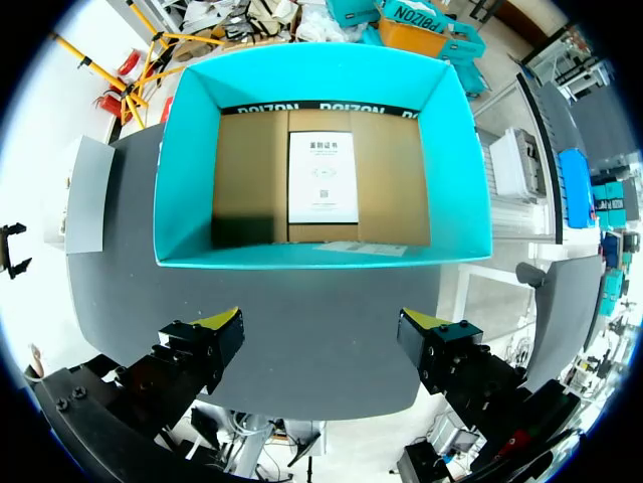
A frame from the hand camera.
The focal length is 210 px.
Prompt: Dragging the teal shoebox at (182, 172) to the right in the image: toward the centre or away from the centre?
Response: toward the centre

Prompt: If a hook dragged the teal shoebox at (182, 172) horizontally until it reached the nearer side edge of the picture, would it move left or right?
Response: left

